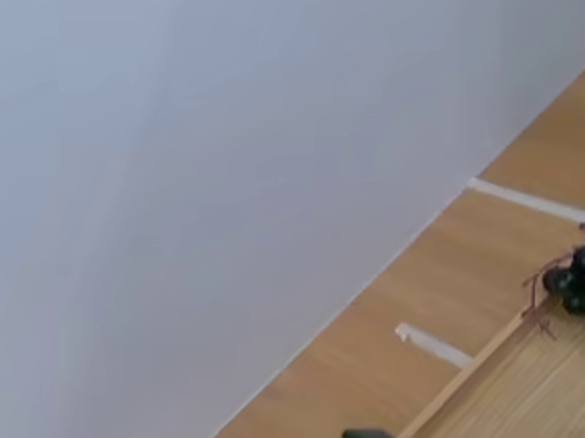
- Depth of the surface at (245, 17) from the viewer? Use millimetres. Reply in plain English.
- Estimated at 551 mm.
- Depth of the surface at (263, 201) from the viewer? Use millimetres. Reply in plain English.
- Estimated at 611 mm.
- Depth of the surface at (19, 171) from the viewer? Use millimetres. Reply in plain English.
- Estimated at 477 mm.
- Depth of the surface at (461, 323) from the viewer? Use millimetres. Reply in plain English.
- Estimated at 640 mm.
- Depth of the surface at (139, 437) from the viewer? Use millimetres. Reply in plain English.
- Estimated at 604 mm.
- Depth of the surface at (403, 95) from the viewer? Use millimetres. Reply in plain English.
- Estimated at 672 mm.
